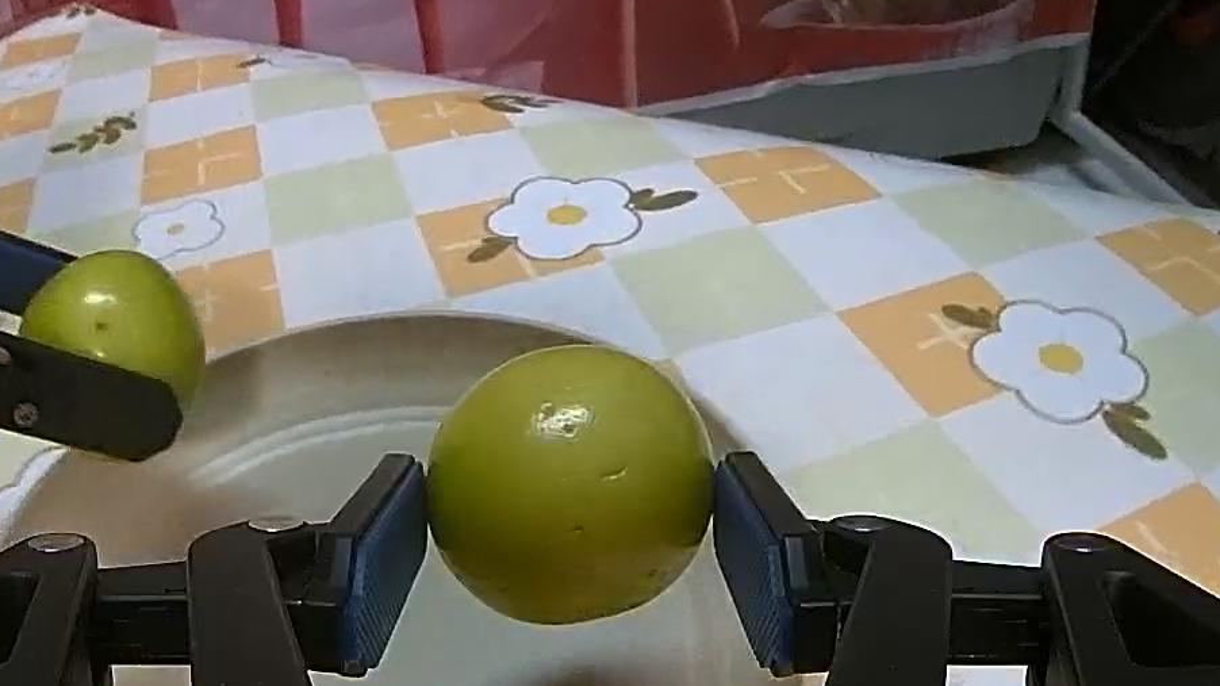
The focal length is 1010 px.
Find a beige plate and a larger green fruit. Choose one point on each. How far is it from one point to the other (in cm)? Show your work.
Beige plate: at (296, 417), depth ≈ 27.1 cm
Larger green fruit: at (567, 471), depth ≈ 13.1 cm
Difference across the image ≈ 7.8 cm
Depth difference = 27.1 - 13.1 = 14.0 cm
Straight-line distance = sqrt(difference across the image^2 + depth difference^2) = sqrt(7.8^2 + 14.0^2) = 16.0 cm
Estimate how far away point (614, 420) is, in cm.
13.5
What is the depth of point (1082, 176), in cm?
119.8
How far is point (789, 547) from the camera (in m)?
0.102
